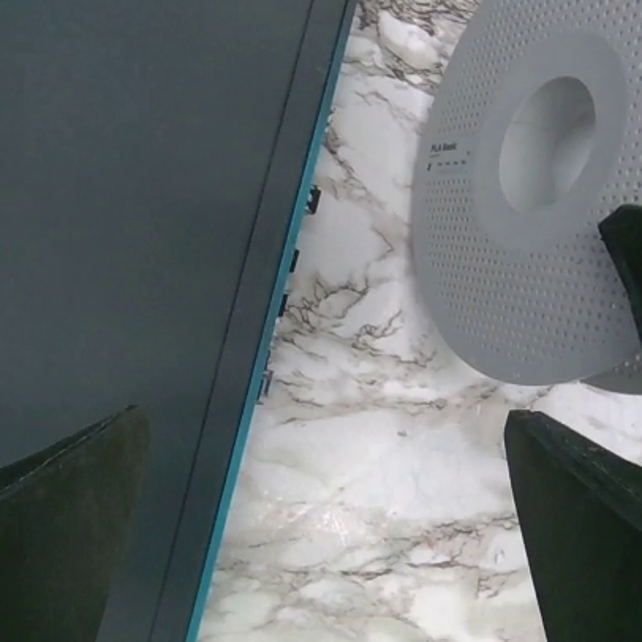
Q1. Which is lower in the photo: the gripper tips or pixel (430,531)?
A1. pixel (430,531)

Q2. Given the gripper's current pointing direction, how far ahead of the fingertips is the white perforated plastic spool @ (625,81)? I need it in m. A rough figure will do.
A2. 0.13

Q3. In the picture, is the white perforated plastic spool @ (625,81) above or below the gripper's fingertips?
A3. above

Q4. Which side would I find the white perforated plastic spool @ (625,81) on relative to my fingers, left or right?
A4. right

